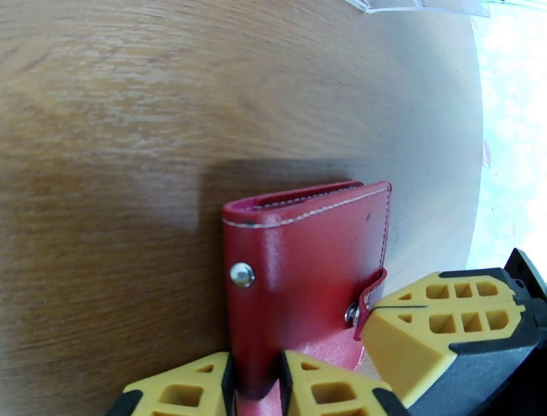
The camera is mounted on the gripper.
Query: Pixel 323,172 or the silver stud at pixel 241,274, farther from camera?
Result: pixel 323,172
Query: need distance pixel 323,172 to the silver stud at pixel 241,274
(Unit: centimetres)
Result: 5.1 centimetres
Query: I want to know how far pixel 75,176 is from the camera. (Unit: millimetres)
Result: 50 millimetres
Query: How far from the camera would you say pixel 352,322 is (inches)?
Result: 4.4 inches
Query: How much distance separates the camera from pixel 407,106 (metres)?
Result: 0.138 metres
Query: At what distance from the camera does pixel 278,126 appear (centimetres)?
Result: 8.3 centimetres
